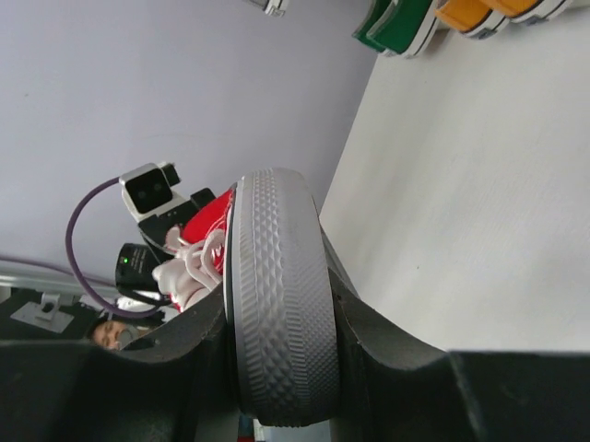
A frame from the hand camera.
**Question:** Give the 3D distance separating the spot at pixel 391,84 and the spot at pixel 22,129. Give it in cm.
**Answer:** Straight line: 72.5 centimetres.

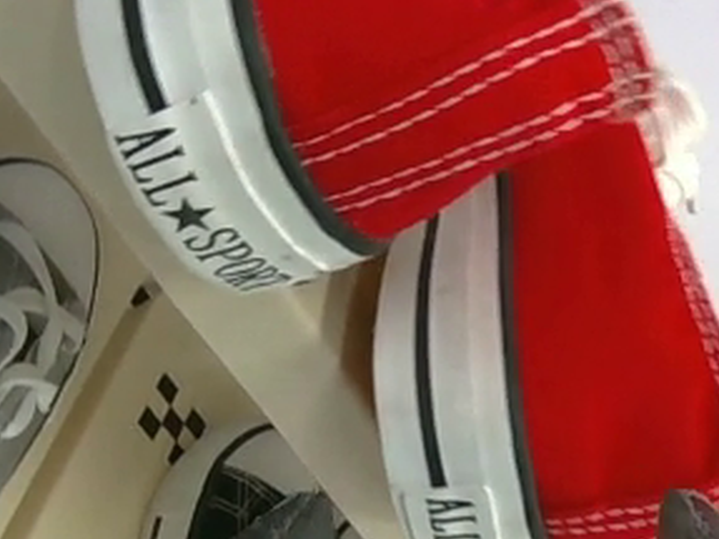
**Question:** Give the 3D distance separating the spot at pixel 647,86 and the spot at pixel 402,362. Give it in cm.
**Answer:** Straight line: 6.4 centimetres.

